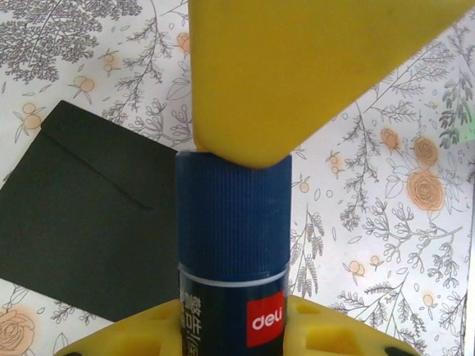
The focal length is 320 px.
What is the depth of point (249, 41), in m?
0.039
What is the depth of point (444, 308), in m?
0.257
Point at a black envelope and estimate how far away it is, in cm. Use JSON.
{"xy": [78, 229], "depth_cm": 20.9}
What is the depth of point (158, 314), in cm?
8.1
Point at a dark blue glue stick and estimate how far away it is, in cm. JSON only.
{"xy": [233, 205], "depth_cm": 6.0}
